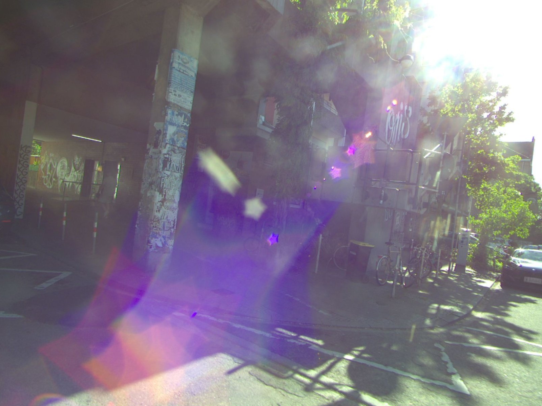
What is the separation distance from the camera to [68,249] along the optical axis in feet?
25.4

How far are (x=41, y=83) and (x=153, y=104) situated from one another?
23.6ft

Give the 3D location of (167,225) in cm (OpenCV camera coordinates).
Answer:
(-186, 39, 617)

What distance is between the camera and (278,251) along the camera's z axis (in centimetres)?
790

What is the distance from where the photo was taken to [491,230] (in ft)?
51.0

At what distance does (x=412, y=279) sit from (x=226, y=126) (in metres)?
7.83

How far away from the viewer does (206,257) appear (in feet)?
26.7

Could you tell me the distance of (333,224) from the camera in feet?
35.7

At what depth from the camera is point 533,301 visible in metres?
8.81

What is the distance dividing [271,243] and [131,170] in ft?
37.3

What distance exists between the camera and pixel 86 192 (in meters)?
20.3

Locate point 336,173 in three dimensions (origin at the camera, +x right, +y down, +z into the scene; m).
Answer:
(1.60, -0.69, 8.09)

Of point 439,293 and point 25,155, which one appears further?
point 25,155

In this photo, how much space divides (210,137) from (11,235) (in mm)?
6998

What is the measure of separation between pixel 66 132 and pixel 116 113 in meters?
5.70

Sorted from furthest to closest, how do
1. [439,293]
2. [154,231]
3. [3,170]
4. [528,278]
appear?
[3,170]
[528,278]
[439,293]
[154,231]

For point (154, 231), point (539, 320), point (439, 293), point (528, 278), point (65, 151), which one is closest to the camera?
point (154, 231)

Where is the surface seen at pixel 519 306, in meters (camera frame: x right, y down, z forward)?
(6.33, 2.52, 8.04)

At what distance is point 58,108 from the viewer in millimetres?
11420

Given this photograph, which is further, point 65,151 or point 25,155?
point 65,151

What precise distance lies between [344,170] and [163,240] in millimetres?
4369

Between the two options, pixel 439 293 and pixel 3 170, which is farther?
pixel 3 170

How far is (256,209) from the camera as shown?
1239 cm
